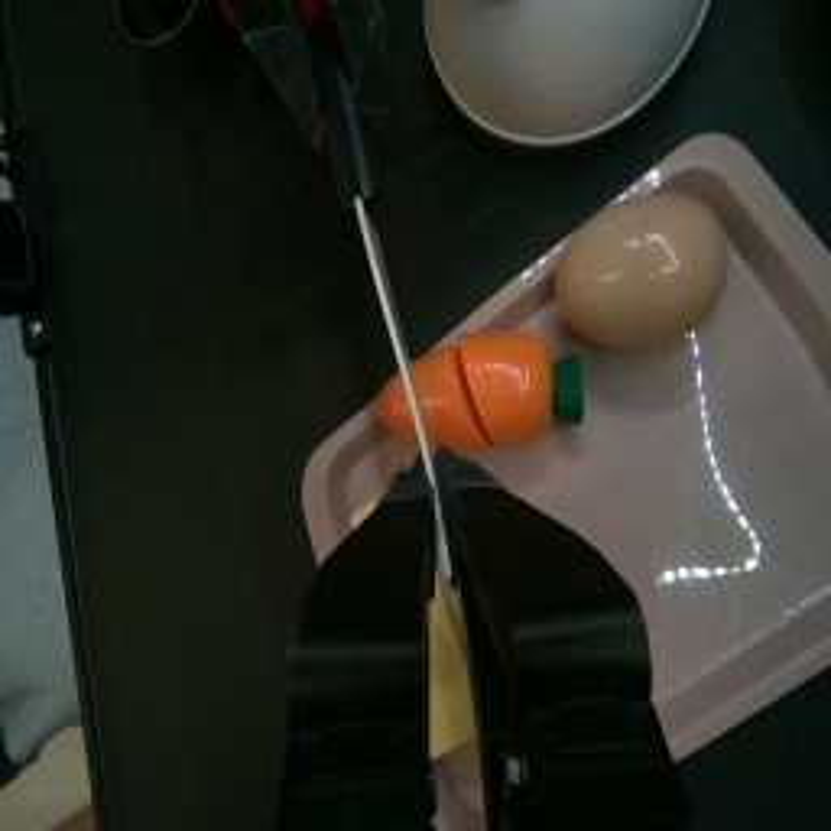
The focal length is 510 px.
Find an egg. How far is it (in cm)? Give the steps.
Pixel: (647, 271)
Edge pixels: (559, 269), (725, 269)
Span in pixels = 725 - 559 = 166 px
Real span ≈ 6.6 cm
Distance = focal length × real span / span in pixels = 510 × 6.6 / 166 = 20.3 cm
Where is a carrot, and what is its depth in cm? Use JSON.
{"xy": [482, 391], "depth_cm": 21.8}
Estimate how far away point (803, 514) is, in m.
0.205
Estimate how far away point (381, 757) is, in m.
0.068
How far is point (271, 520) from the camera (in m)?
0.269
